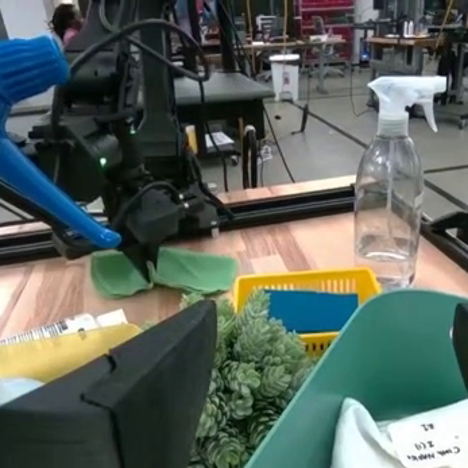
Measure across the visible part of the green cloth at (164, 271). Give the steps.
Real span: about 19.0 cm
Endpoints: (92, 275), (236, 268)
Apparent span = sqrt((236 - 92)^2 + (275 - 268)^2) = 144 px
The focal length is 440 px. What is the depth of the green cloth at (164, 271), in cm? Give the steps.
Distance = focal length * real span / apparent span = 440 * 19.0 / 144 = 58.1 cm
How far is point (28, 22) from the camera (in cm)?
459.5
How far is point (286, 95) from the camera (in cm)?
571.5
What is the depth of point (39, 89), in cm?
14.1
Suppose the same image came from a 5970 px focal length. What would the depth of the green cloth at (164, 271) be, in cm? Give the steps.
Distance = focal length * real span / apparent span = 5970 * 19.0 / 144 = 787.7 cm
